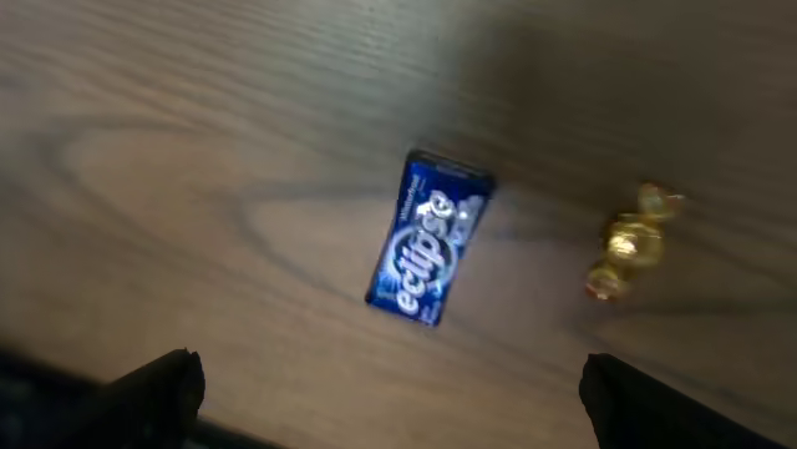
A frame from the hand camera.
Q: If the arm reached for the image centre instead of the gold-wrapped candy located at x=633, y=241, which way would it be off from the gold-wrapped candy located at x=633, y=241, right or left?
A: left
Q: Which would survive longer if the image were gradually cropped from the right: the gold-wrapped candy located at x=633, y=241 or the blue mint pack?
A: the blue mint pack
